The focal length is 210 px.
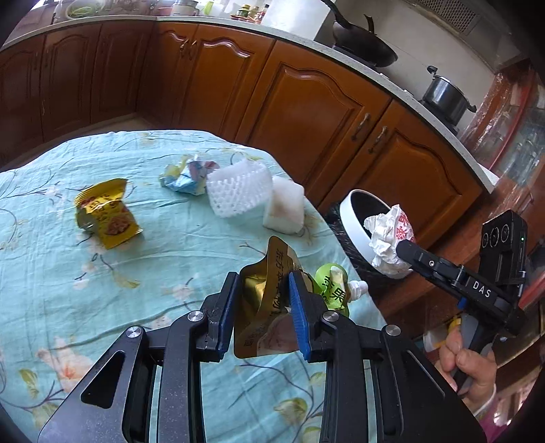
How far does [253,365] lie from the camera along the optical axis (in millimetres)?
154

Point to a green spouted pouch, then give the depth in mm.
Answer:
[332, 286], 153 mm

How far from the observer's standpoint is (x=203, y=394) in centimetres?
12.2

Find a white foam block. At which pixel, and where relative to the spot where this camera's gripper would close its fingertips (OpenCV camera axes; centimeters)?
[284,206], offset (3.0, -5.7, 13.9)

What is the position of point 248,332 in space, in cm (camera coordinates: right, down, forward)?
(-0.8, 6.1, 10.6)

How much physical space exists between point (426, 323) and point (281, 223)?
63.9 centimetres

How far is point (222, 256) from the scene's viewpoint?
0.22 meters

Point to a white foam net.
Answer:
(238, 189)

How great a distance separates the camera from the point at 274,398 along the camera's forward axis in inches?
5.37

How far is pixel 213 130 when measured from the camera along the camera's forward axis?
0.91m

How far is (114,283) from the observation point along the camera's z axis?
0.15 meters

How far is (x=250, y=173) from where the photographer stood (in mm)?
240

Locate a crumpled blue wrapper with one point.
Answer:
(187, 176)

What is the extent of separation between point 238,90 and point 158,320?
0.86m

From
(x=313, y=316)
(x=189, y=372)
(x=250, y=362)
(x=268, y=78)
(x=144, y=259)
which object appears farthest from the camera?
(x=268, y=78)

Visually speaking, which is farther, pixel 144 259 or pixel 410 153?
pixel 410 153

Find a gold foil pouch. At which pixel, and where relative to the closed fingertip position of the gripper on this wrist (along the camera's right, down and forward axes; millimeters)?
(269, 307), offset (4, 9, -27)

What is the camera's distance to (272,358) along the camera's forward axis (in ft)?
0.54

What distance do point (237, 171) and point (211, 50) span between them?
2.821 ft

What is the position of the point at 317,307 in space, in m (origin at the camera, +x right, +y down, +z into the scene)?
(0.024, 0.037, 0.084)

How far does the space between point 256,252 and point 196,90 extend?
949 millimetres

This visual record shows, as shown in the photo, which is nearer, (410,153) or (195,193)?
(195,193)

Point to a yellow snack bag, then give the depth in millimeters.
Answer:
[106,215], 153 millimeters
